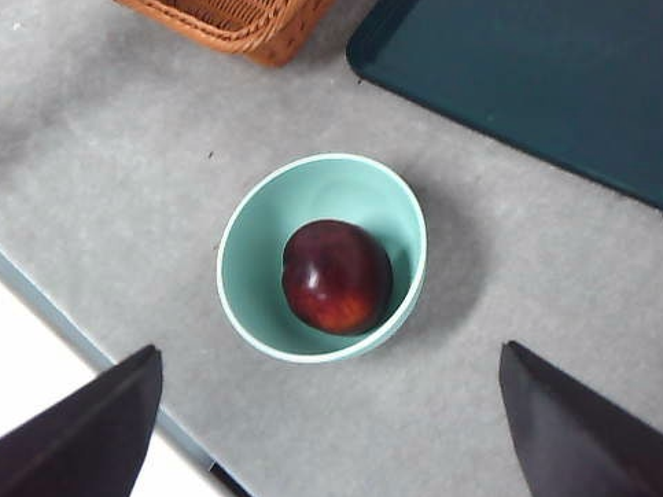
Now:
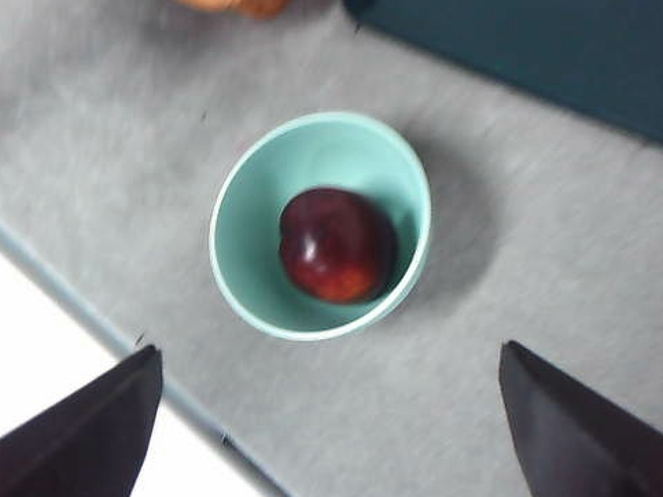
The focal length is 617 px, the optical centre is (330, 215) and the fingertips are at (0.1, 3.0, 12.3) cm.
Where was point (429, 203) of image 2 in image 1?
[425, 239]
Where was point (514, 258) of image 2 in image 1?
[500, 296]
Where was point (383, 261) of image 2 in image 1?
[380, 293]
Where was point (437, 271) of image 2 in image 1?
[428, 306]
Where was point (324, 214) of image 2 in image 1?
[327, 245]
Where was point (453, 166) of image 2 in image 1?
[446, 209]
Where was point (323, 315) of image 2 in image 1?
[321, 341]
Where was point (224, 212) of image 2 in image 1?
[232, 239]
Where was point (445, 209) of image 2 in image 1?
[437, 248]
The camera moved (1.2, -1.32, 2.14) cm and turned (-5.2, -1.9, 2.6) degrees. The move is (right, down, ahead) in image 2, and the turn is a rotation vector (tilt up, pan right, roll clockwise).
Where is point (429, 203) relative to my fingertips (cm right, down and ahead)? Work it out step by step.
In image 1: (425, 239)
Lens distortion: small
Without the rotation = (425, 239) rotated by (5.2, 1.9, -2.6) degrees = (446, 178)
Parallax in y = 178 − 203 = -25 px
Pixels from centre = 178 − 215 = -37 px
Depth = (focal length × move down − pixels from centre × move ahead) / parallax = (617 × (-1.32) − (-37) × 2.14) / (-25) = (-814.44 − (-79.18)) / (-25) = -735.26 / (-25) = 29.4 cm
Right of the camera = (x − centre x) × depth / focal length = (429 − 330) × 29.4 / 617 = 4.7 cm
Down from the camera = (y − centre y) × depth / focal length = (203 − 215) × 29.4 / 617 = -0.6 cm
From the fingertips = (right, down, depth) − fingertips = (4.7, -0.6, 29.4) − (0.1, 3.0, 12.3) = (4.6, -3.6, 17.1) cm
Between the fingers? no
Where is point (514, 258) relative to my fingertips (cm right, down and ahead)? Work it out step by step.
In image 1: (500, 296)
Lens distortion: small
Without the rotation = (500, 296) rotated by (5.2, 1.9, -2.6) degrees = (523, 232)
Parallax in y = 232 − 258 = -26 px
Pixels from centre = 232 − 215 = 17 px
Depth = (focal length × move down − pixels from centre × move ahead) / parallax = (617 × (-1.32) − 17 × 2.14) / (-26) = (-814.44 − 36.38) / (-26) = -850.82 / (-26) = 32.7 cm
Right of the camera = (x − centre x) × depth / focal length = (514 − 330) × 32.7 / 617 = 9.8 cm
Down from the camera = (y − centre y) × depth / focal length = (258 − 215) × 32.7 / 617 = 2.3 cm
From the fingertips = (right, down, depth) − fingertips = (9.8, 2.3, 32.7) − (0.1, 3.0, 12.3) = (9.7, -0.7, 20.4) cm
Between the fingers? no
